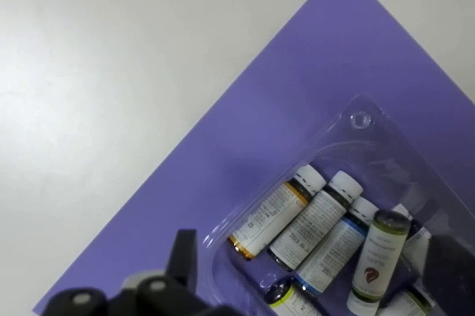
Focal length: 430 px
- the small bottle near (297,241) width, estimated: 2 cm
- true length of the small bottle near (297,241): 8 cm
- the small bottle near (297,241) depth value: 29 cm
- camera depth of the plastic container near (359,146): 31 cm
